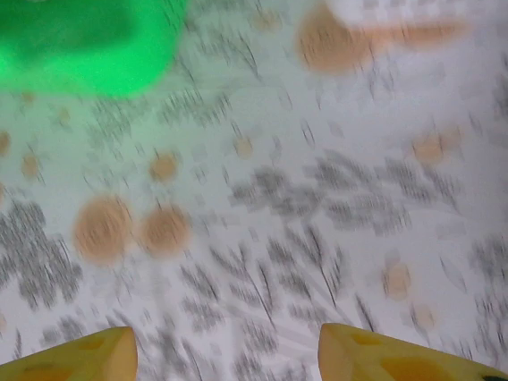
1. Give the two-axis move, ignoring depth, that centers the gripper on the white basket at pixel (358, 11). Report lengths in inches. Leave out the unit. Positive means left and down.
(-2.4, -3.4)
2. How far should I advance the hand so its fingertips are level with the green basket at pixel (109, 45) in inches? Leave out the unit.
4.2
3. The white basket at pixel (358, 11): how far in front of the fingers, along the direction the hand points in inches? Leave out the unit.
4.5
4. State whether the green basket at pixel (109, 45) appears left or right of the gripper.
left
